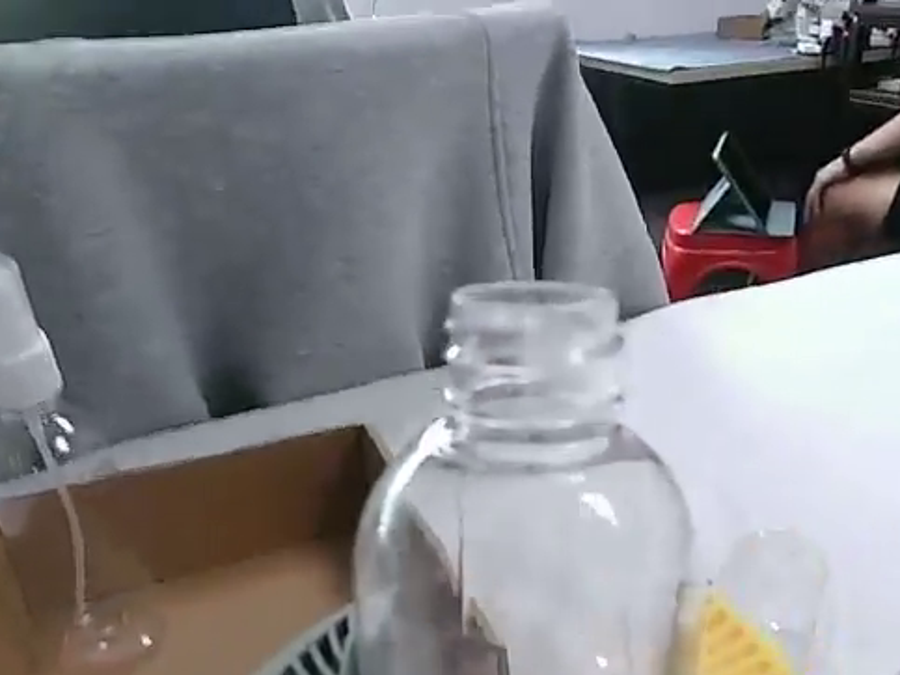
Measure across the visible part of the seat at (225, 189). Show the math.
Physical size ≈ 19.2 cm
Edge pixels: (186, 38), (281, 402)
Apparent size = √((281 − 186)² + (402 − 38)²) = 376 px
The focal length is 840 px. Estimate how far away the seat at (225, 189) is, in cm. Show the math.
Distance = focal length × physical size ÷ apparent size = 840 × 19.2 ÷ 376 = 42.9 cm
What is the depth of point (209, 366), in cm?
45.1
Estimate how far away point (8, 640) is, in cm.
30.1
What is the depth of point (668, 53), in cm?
183.6
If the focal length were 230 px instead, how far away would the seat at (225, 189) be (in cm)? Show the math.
Distance = focal length × physical size ÷ apparent size = 230 × 19.2 ÷ 376 = 11.7 cm
